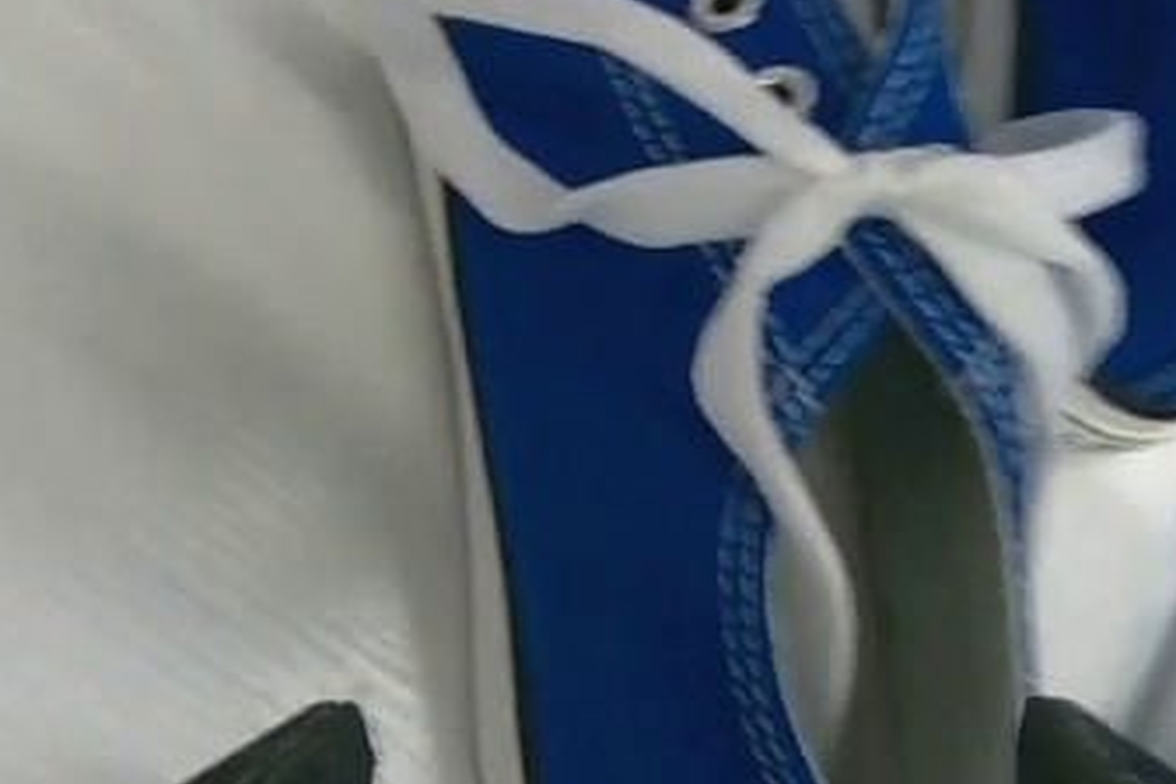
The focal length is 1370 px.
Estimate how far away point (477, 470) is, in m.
0.207
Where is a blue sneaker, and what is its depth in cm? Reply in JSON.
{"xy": [775, 323], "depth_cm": 16.2}
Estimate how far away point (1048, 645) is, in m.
0.252
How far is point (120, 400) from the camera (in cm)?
19.3
